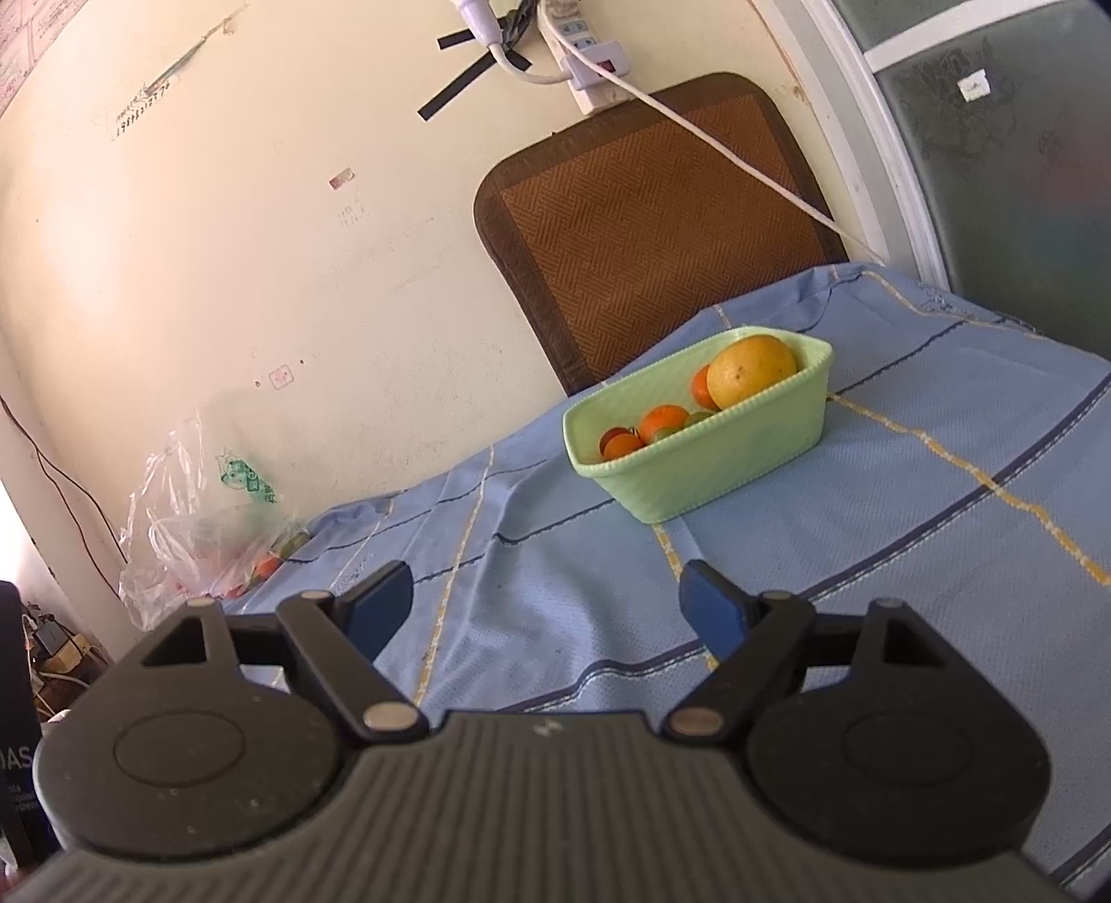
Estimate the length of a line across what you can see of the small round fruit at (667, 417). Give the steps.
Physical span ≈ 3.7 cm
Opposite edges: (637, 432), (684, 410)
Span in the image = √((684 − 637)² + (432 − 410)²) = 52 px
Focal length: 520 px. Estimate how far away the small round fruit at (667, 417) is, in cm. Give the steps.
Depth = focal length × physical span ÷ span in the image = 520 × 3.7 ÷ 52 = 37.0 cm
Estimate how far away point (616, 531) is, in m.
0.32
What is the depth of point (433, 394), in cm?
61.5
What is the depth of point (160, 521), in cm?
47.8
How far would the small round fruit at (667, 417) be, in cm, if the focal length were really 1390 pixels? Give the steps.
Depth = focal length × physical span ÷ span in the image = 1390 × 3.7 ÷ 52 = 98.9 cm
